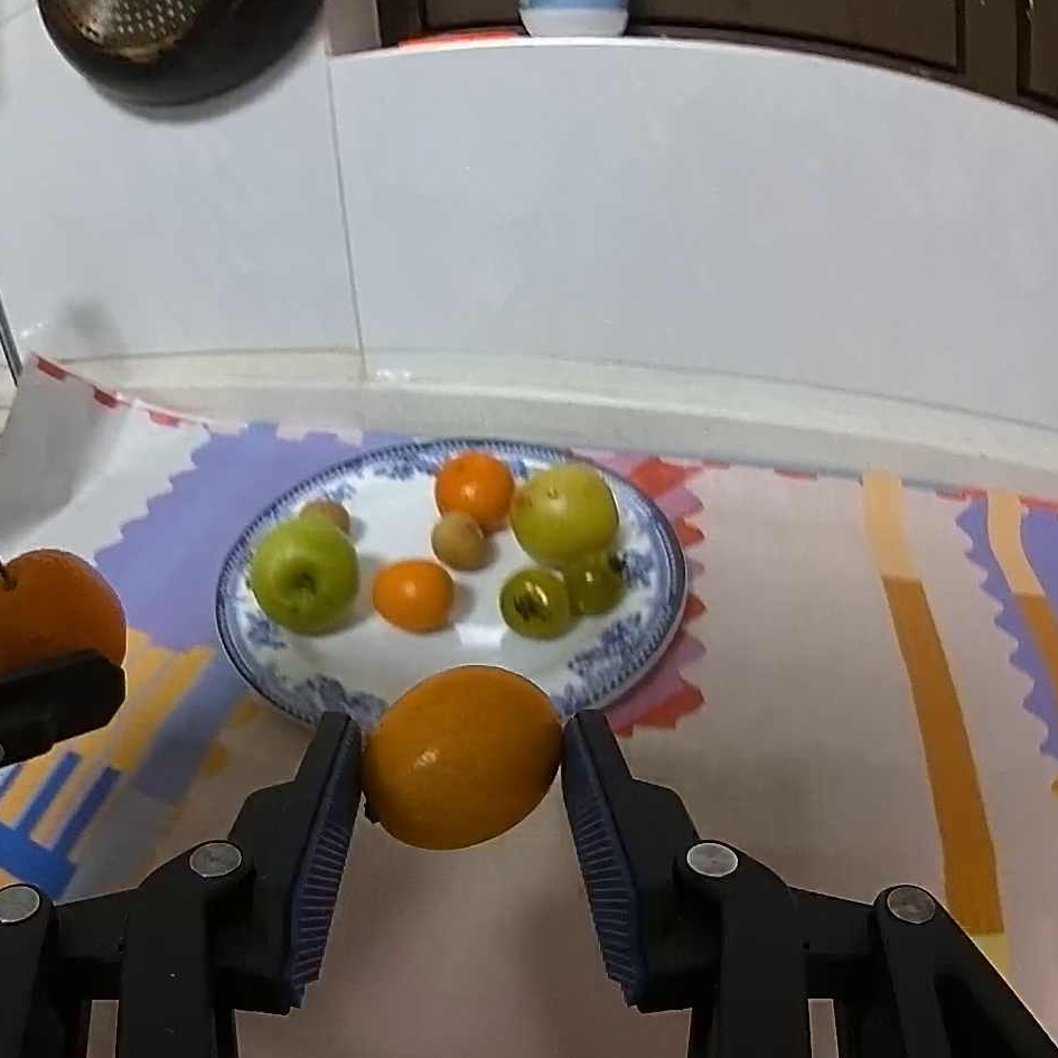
The width across the larger orange at (x=466, y=750) works out to 3.6 cm.
distance from the larger orange at (x=466, y=750) to the blue-patterned plate at (x=354, y=670) is roughly 17.7 cm
Of the larger orange at (x=466, y=750) and the blue-patterned plate, the more distant from the viewpoint is the blue-patterned plate.
